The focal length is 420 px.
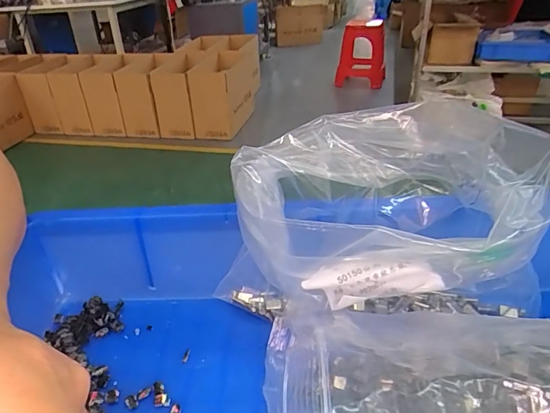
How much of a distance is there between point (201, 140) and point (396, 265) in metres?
2.604

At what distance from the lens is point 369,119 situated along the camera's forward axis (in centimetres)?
27.1

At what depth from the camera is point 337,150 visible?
273 mm

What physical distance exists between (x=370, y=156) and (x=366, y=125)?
0.84 inches

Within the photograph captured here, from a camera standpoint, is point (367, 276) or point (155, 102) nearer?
point (367, 276)

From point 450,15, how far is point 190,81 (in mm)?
1507

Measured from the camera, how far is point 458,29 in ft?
7.128

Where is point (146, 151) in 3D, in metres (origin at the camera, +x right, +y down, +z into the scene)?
(-0.883, -0.376, 2.841)

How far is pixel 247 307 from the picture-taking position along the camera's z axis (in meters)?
0.300

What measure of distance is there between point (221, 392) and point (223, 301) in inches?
2.88

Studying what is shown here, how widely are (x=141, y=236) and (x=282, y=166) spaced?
0.120 m

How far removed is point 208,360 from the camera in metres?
0.266

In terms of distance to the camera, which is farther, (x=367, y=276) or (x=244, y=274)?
(x=244, y=274)

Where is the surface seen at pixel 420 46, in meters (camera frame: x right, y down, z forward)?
(0.887, -0.983, 2.674)

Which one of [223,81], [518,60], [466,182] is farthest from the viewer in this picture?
[223,81]

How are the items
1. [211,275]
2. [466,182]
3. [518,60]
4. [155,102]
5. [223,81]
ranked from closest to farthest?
[466,182], [211,275], [518,60], [223,81], [155,102]

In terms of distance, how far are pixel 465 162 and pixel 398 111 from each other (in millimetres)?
53

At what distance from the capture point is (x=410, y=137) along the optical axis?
0.906 feet

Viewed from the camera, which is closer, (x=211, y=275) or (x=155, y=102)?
(x=211, y=275)

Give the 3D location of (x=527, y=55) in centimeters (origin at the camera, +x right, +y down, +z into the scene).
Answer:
(117.4, -70.6, 206.7)

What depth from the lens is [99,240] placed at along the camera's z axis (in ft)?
0.959

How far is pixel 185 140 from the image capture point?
2748 mm

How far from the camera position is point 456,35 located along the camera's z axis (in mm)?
2230
